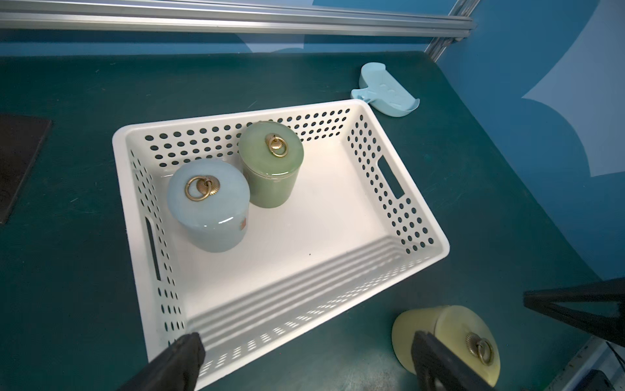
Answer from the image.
Q: left/right distance from the fingertips to the pale blue tea canister @ <209, 189>
Tell me briefly.
A: Roughly 96 mm left for the pale blue tea canister @ <209, 189>.
Q: left/right distance from the fingertips to the white perforated basket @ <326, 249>
Tell me briefly.
A: Roughly 26 mm right for the white perforated basket.
Q: left/right distance from the fingertips to the green canister @ <270, 145>
Tell me briefly.
A: Roughly 44 mm left for the green canister @ <270, 145>.
